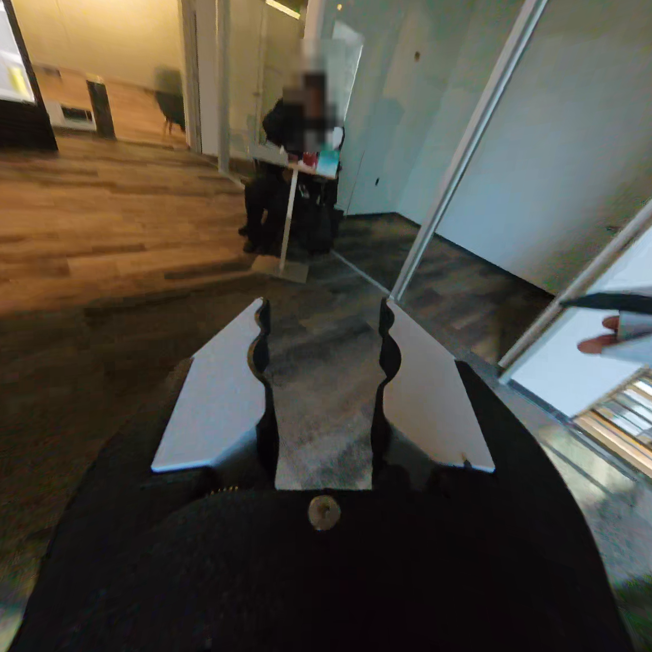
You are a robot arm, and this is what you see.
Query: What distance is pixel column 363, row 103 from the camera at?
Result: 272.4 cm
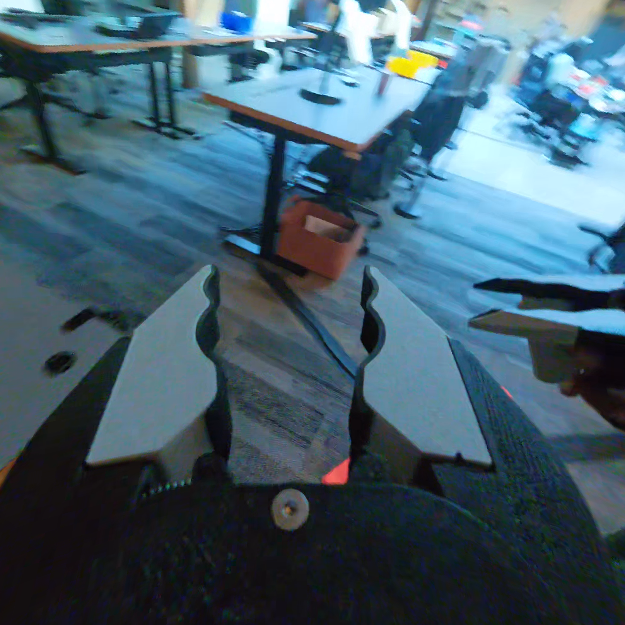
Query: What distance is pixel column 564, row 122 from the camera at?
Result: 471.8 cm
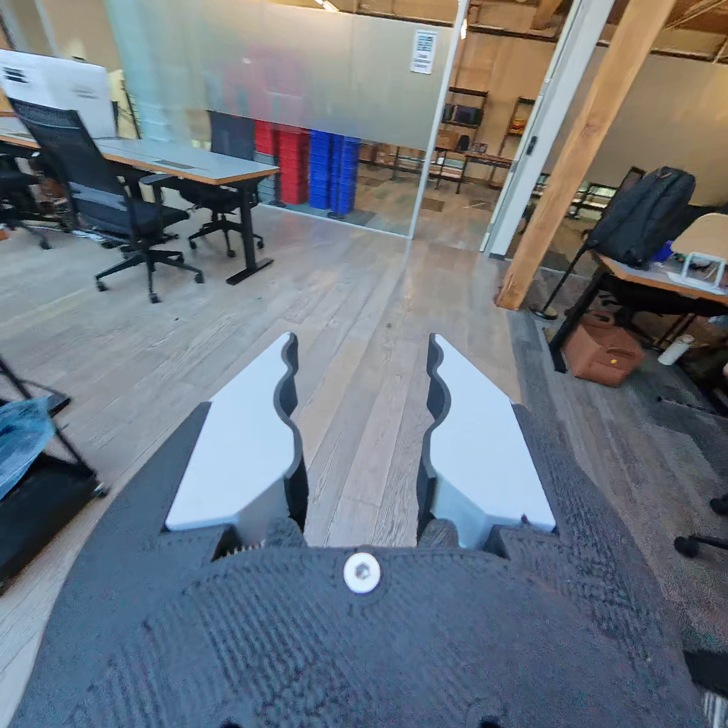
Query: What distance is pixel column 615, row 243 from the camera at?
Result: 172.9 cm
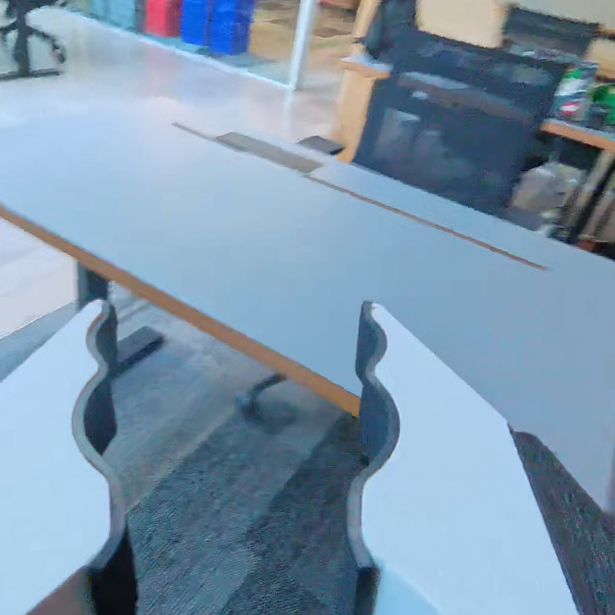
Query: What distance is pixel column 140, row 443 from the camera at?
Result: 146.0 cm
